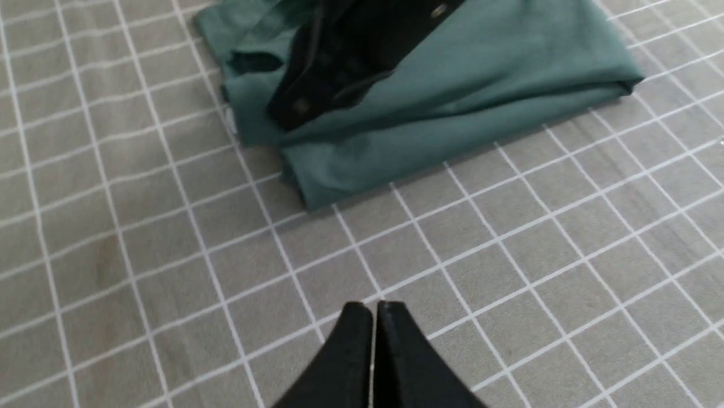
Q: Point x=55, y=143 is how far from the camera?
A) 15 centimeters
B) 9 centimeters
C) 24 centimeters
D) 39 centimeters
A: D
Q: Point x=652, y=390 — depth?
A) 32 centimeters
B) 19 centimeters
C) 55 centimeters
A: A
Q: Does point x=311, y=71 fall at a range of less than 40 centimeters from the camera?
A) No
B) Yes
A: B
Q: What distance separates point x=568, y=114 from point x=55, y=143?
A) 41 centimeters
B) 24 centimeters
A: A
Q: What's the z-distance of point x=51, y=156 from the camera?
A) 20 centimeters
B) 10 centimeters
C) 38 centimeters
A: C
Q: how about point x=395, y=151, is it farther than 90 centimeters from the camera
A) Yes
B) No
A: B
